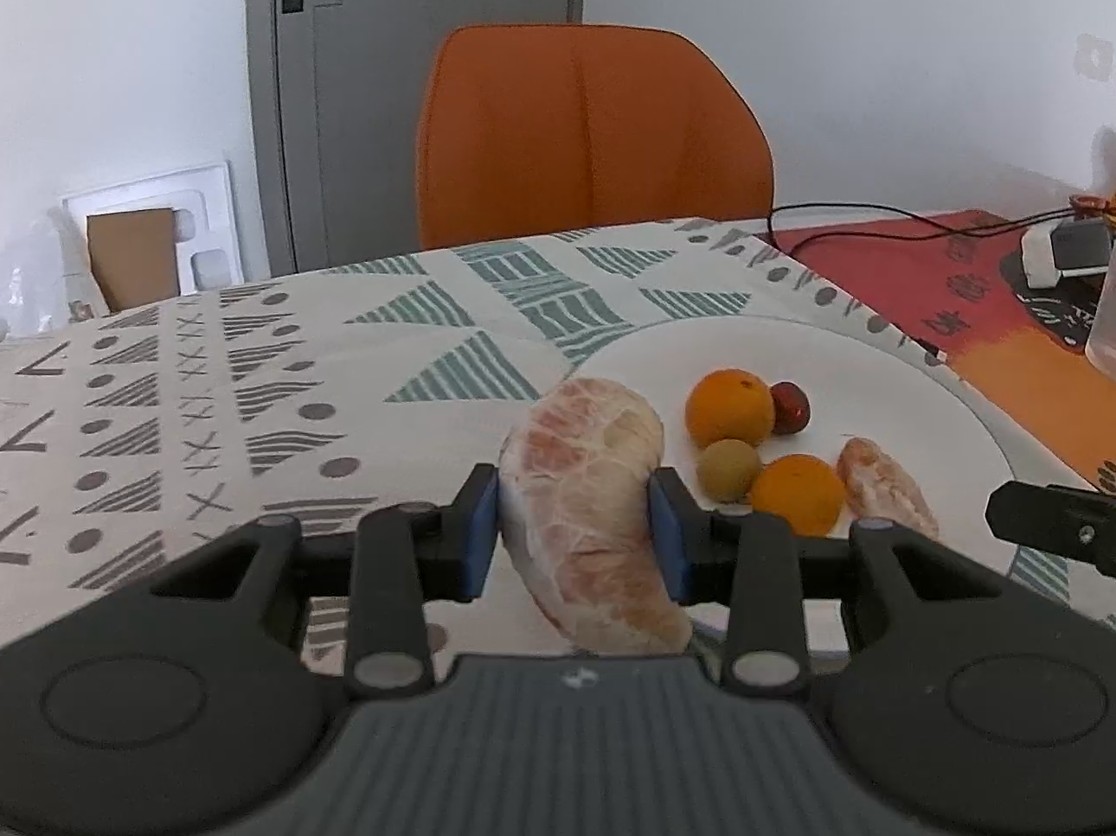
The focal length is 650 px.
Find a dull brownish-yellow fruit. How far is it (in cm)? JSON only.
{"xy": [726, 468], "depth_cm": 25.7}
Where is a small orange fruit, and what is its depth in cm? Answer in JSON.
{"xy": [731, 401], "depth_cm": 27.8}
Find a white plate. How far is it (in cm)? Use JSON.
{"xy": [861, 390], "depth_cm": 31.0}
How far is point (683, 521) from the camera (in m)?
0.110
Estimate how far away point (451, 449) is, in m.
0.288
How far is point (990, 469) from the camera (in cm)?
24.4
